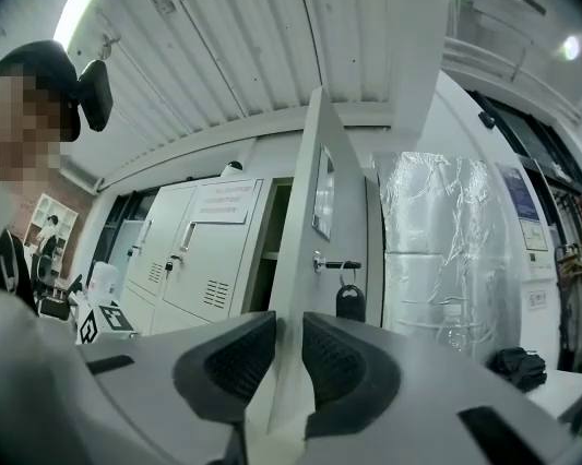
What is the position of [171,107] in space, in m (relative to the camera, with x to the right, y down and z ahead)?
(-1.189, -1.248, 1.205)

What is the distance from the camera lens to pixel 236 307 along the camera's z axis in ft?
1.169

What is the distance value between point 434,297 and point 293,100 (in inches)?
60.30

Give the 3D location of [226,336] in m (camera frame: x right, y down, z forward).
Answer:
(-0.032, 0.051, 0.070)

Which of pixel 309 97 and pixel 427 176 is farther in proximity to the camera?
pixel 309 97

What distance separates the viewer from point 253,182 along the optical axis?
1.620 feet

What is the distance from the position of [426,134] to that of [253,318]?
1.560m

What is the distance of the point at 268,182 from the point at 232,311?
363 mm

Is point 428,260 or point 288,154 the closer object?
point 428,260

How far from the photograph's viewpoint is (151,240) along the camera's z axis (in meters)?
0.543

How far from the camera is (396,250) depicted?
1.097ft

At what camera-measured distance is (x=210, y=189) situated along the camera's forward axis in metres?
0.544

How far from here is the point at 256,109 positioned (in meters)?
1.277

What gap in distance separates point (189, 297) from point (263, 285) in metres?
0.213

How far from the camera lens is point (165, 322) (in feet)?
1.273

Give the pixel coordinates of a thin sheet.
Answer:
(324, 198)

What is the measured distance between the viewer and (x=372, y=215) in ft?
1.161

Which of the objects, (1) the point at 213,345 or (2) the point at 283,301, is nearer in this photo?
(1) the point at 213,345
